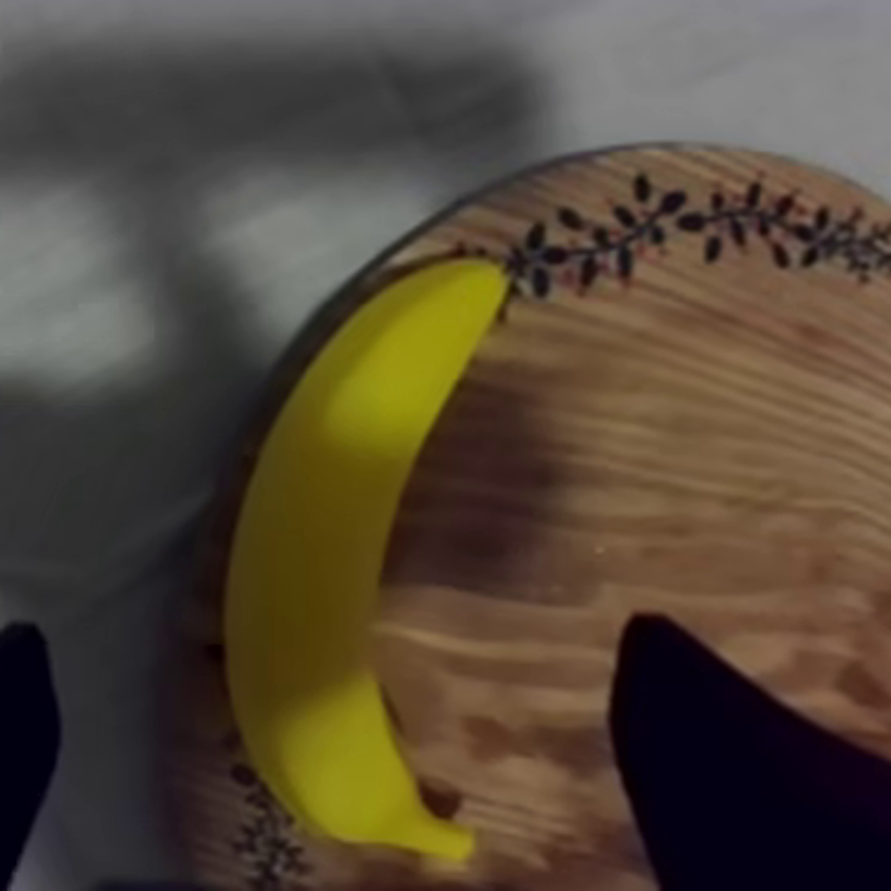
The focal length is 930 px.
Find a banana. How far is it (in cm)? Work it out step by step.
Position in the image: (363, 406)
Edge pixels: (342, 840), (374, 296)
Size in pixels = √((374 - 342)² + (840 - 296)²) = 545 px
Physical size ≈ 12.0 cm
Depth = focal length × physical size / size in pixels = 930 × 12.0 / 545 = 20.5 cm
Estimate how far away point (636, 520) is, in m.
0.235
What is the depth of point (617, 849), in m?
0.238
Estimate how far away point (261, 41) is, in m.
0.218
